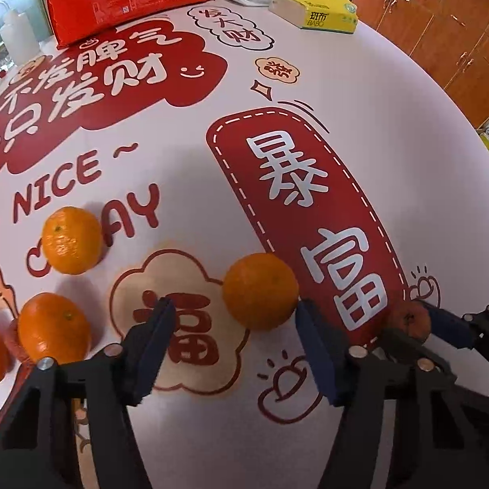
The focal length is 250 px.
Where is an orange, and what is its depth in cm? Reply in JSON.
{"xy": [259, 286], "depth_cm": 11.2}
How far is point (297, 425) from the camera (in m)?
0.118
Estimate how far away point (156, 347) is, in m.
0.086
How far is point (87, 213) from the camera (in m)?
0.125
